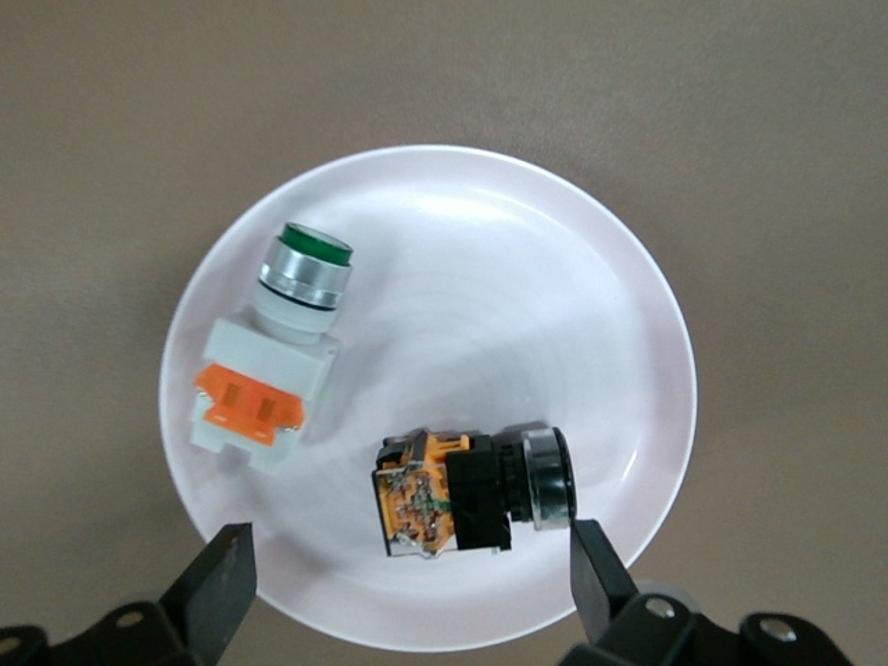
In the approach direction, what's the distance between the fingertips and the white plate at (504,304), in meters? Round it.
=> 0.04 m
Is the white plate at (504,304) leftward or rightward of the gripper?
=> right
Point the gripper at the white plate at (504,304): going by the camera picture, up or down?
=> up
